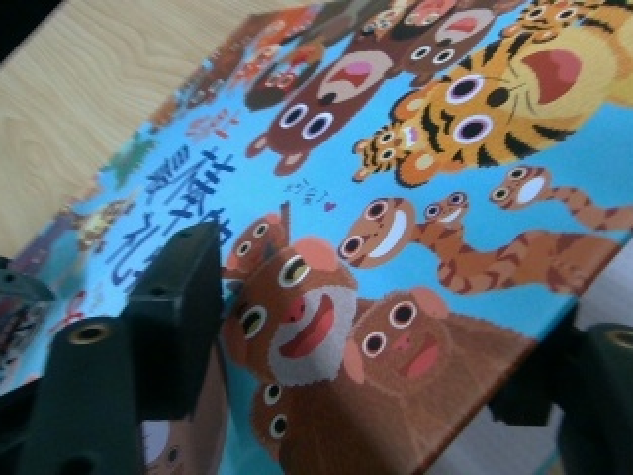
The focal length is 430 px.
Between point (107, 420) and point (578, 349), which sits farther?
point (578, 349)

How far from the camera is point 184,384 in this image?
74 millimetres

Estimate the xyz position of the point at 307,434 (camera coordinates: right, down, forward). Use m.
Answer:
(-0.002, 0.034, 0.075)

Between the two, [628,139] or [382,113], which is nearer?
[628,139]

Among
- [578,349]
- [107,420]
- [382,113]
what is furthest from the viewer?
[382,113]

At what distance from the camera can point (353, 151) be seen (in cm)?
11.7

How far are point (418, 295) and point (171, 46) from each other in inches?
12.42

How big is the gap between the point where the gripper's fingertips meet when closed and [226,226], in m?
0.04

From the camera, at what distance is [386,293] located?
0.265ft

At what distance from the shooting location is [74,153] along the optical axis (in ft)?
1.00

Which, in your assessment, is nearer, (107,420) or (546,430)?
(107,420)

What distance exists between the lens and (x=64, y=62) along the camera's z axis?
0.38 metres

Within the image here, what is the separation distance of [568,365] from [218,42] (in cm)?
29.7

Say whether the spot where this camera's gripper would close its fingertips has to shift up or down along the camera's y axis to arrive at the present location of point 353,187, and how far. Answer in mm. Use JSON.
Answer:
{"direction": "up", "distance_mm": 18}

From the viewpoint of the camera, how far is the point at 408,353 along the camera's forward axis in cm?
7.2

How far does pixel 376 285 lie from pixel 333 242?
0.056 feet

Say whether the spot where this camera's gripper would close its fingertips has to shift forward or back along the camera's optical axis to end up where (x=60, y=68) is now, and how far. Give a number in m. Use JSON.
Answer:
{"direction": "forward", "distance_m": 0.262}

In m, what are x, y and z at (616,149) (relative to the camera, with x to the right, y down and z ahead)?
(0.048, -0.014, 0.072)

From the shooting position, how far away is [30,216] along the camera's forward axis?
290 mm

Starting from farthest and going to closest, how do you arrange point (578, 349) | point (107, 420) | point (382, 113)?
point (382, 113) > point (578, 349) > point (107, 420)

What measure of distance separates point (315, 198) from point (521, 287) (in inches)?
2.29

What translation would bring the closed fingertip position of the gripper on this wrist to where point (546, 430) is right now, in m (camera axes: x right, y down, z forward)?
(0.071, 0.054, 0.026)

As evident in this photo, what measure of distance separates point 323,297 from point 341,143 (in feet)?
0.18

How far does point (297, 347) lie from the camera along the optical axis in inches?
3.38

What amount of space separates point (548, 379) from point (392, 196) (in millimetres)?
44

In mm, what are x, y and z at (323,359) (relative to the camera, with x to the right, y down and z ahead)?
(1, 23, 81)

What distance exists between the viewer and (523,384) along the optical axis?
7.6 cm
